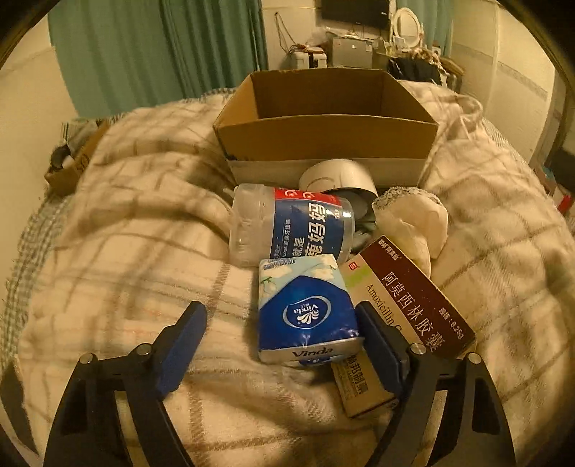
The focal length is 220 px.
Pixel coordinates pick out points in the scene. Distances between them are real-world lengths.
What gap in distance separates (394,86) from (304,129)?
189 millimetres

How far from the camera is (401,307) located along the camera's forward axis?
0.328 ft

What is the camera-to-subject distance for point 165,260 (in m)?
0.137

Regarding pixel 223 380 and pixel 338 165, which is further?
pixel 338 165

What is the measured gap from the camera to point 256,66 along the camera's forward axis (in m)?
1.690

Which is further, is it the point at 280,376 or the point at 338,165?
the point at 338,165

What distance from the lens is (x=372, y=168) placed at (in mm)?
203

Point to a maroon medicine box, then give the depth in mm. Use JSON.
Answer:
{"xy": [413, 305], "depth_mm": 96}

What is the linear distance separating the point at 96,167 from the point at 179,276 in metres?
0.301

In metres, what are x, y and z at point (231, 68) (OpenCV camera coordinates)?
(-0.475, -1.787, 1.660)

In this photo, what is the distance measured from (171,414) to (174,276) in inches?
3.20

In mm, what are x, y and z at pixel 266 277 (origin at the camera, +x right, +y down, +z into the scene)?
(-8, 19, 133)

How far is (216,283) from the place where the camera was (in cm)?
13.3

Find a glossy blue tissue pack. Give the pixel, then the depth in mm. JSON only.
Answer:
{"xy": [309, 313], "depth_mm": 104}

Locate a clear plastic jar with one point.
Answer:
(291, 225)

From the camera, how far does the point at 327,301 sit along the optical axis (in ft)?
0.351

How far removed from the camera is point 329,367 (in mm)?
103

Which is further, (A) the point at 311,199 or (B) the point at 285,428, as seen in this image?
(A) the point at 311,199

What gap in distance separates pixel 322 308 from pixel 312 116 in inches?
5.97

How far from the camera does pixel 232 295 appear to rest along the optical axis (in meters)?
0.131
